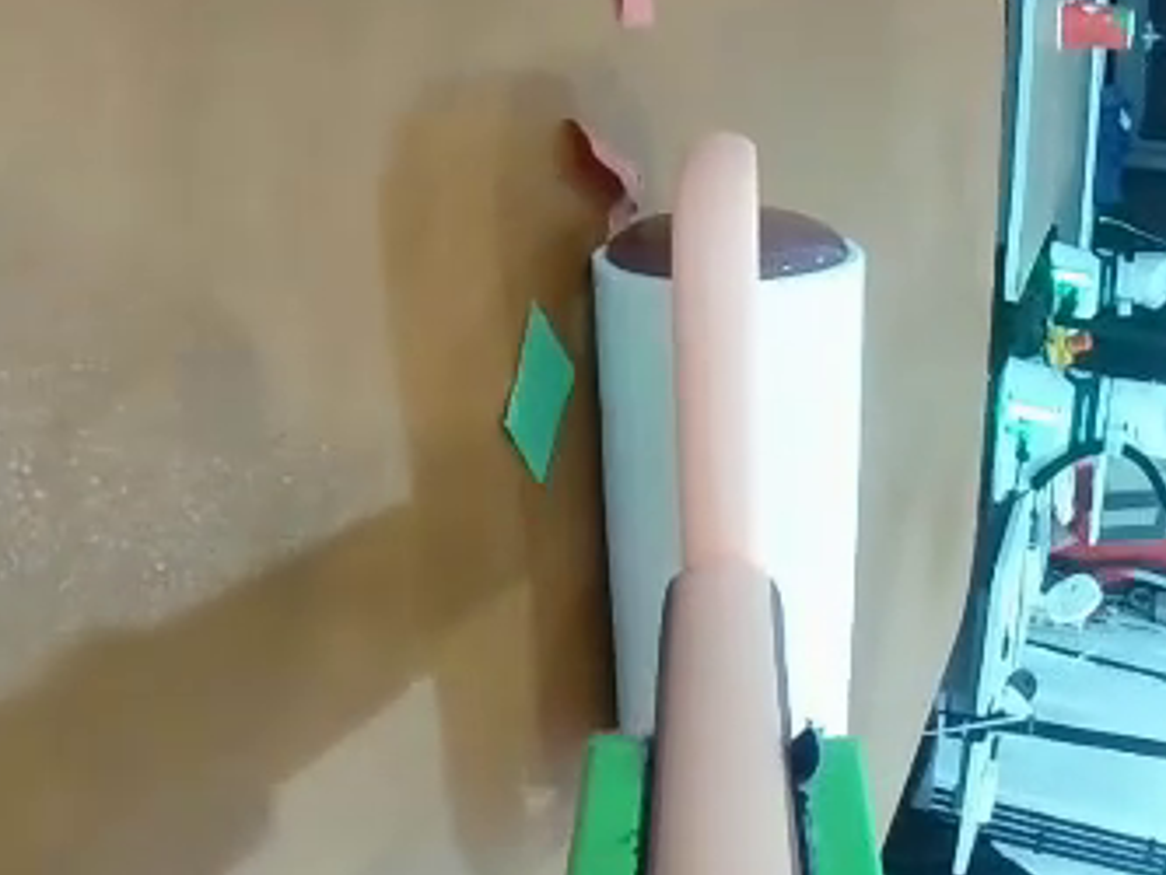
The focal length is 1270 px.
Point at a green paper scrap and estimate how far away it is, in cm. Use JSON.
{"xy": [544, 390], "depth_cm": 19.4}
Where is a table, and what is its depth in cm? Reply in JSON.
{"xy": [54, 316], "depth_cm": 10.0}
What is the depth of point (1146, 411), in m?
1.758
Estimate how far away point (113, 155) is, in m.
0.104
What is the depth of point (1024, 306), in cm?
194.3
